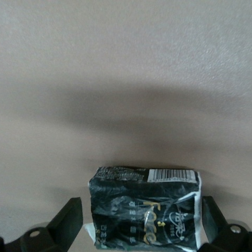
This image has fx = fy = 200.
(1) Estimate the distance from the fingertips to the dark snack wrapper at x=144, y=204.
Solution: about 1.3 in
